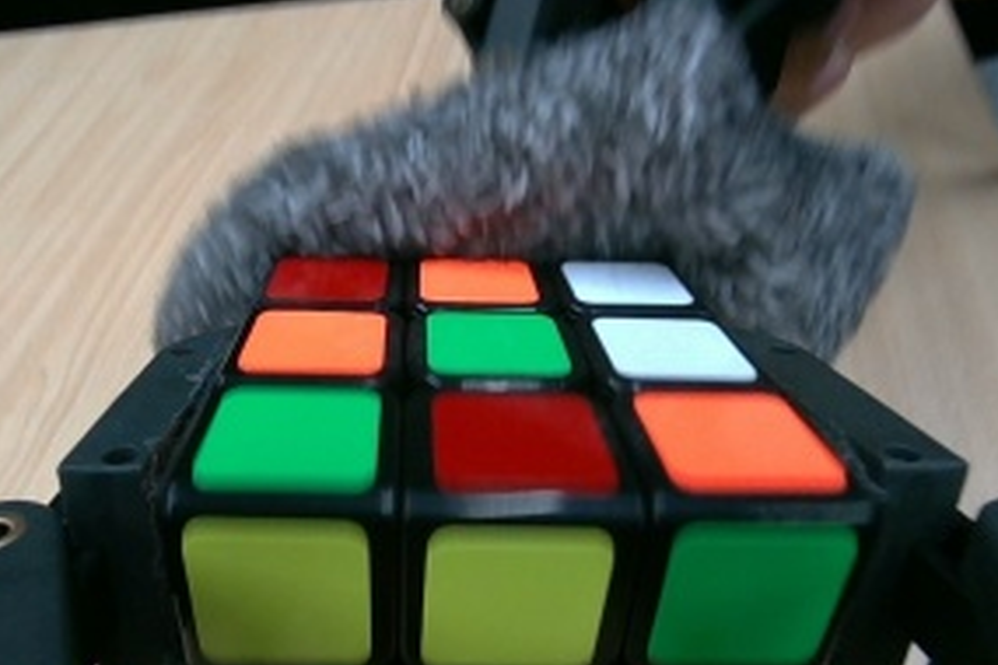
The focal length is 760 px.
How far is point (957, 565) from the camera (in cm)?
7.5
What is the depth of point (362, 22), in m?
0.438
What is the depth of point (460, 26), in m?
0.154
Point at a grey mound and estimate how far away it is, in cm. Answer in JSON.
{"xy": [558, 176], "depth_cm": 11.1}
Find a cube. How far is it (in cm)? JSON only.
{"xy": [516, 544], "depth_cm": 6.6}
